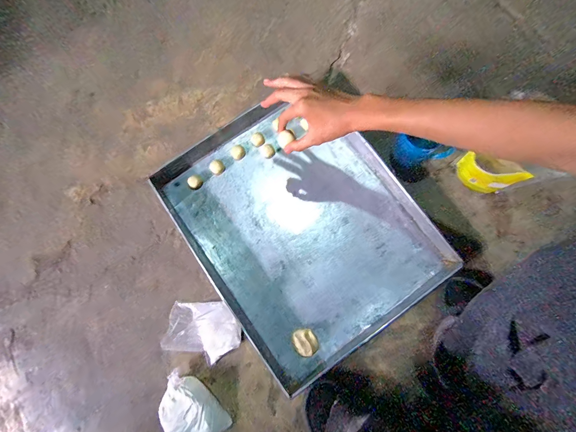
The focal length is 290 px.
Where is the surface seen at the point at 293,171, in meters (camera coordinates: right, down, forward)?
(0.013, -0.100, 0.637)

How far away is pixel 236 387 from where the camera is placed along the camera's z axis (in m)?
0.56

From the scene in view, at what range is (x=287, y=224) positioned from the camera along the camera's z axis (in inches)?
24.27

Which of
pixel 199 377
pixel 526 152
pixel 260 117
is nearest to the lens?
pixel 526 152

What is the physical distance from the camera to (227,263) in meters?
0.60

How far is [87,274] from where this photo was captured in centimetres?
61.1

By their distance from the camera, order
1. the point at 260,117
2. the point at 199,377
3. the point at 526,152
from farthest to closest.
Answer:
1. the point at 260,117
2. the point at 199,377
3. the point at 526,152

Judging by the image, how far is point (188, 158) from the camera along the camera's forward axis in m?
0.63

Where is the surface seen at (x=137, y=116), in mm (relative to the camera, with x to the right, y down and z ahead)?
(-346, -232, 682)

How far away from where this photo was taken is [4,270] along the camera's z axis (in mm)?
608

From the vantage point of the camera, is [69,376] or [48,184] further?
[48,184]

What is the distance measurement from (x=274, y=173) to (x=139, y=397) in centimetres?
51.8

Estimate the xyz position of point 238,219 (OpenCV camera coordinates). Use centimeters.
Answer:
(-10.3, 0.8, 62.0)

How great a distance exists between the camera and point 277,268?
0.59m

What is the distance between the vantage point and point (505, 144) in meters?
0.30

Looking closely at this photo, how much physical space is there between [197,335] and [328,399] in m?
0.26

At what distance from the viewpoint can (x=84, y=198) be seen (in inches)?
25.29

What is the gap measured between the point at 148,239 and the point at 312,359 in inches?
16.38

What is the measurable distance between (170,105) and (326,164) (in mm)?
389

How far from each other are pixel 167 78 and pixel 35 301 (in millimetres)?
553

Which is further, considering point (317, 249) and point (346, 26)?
point (346, 26)

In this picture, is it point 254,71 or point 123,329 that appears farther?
point 254,71

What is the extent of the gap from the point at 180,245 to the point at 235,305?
172mm
